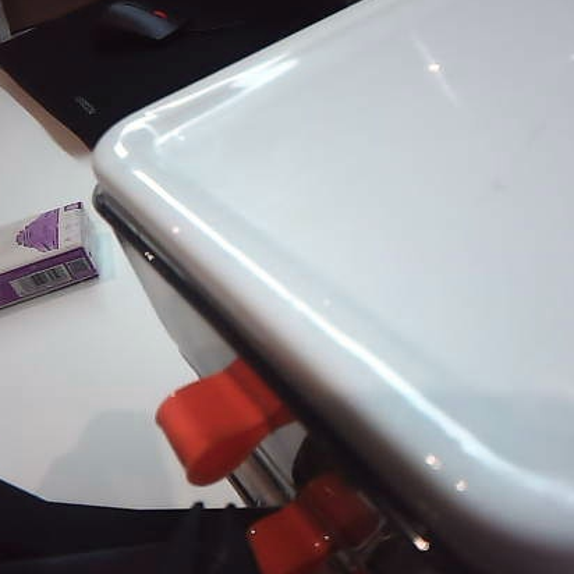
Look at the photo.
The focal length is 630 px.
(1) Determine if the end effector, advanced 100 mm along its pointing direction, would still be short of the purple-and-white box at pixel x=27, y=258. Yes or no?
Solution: Yes.
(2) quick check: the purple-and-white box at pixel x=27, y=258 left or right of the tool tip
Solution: left
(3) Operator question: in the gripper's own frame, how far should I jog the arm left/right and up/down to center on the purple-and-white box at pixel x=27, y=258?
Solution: Left 139 mm, then down 96 mm.
